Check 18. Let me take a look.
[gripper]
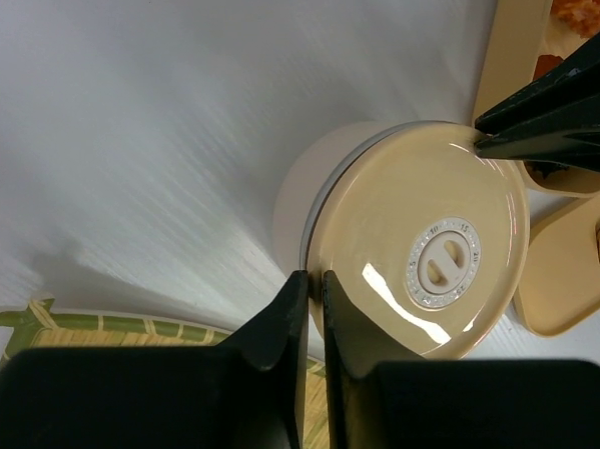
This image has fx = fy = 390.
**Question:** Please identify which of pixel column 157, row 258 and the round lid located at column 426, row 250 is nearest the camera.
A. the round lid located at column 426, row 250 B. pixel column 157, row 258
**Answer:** A

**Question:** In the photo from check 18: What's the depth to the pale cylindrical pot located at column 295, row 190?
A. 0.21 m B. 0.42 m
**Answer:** A

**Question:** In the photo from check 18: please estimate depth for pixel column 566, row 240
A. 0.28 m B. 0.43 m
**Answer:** A

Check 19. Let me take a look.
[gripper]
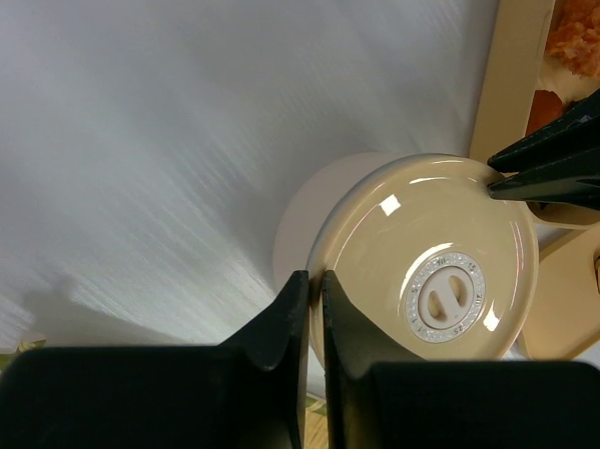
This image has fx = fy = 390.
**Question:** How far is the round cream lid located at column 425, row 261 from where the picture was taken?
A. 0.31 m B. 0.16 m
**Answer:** B

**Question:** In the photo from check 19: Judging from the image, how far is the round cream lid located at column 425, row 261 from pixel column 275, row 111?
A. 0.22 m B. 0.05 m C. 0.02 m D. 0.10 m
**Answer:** D

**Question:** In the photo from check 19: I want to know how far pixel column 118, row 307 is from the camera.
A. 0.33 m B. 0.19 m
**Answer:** B

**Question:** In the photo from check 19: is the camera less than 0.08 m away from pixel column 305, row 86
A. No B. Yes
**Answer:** A

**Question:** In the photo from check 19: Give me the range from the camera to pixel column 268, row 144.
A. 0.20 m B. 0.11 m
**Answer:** A

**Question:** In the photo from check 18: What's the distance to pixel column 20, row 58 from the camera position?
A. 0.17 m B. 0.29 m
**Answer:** A

